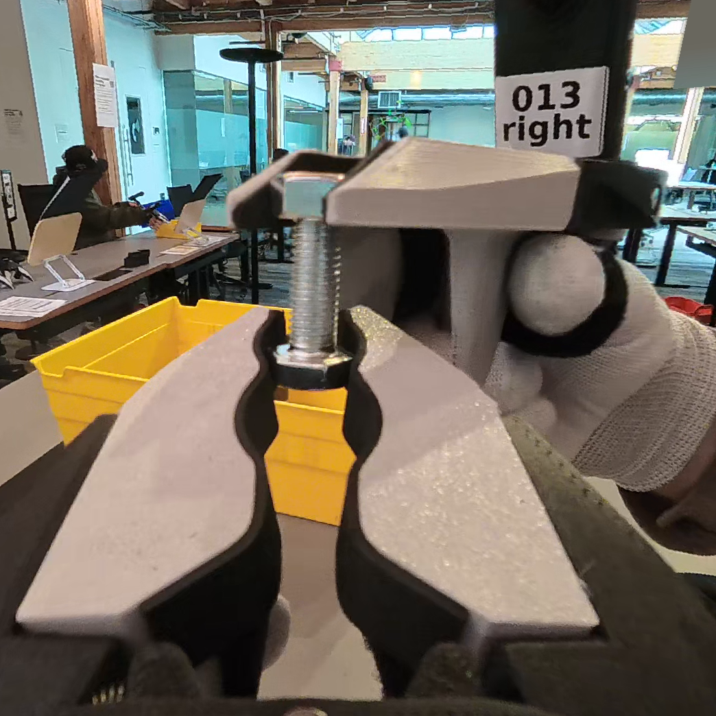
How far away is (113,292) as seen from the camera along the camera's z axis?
106.76 inches

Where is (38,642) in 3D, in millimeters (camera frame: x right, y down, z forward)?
(-35, 31, 58)

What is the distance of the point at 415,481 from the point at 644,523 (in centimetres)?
24.5

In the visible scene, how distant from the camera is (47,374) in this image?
41.3cm

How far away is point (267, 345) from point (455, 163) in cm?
5.2

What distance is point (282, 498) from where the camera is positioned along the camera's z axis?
1.345ft

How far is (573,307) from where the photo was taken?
0.451 feet

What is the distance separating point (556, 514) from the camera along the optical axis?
0.256ft

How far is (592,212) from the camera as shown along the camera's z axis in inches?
5.41

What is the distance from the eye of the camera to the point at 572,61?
20.0cm

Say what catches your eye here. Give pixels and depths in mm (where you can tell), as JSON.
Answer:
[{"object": "silver bolt", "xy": [313, 273], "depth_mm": 99}, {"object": "yellow bin", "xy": [149, 366]}, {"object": "silver nut", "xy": [311, 195], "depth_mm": 97}]

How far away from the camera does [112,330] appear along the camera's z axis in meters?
0.50

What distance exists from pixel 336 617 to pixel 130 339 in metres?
0.34

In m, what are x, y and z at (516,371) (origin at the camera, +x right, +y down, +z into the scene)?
(0.045, 0.004, 0.168)
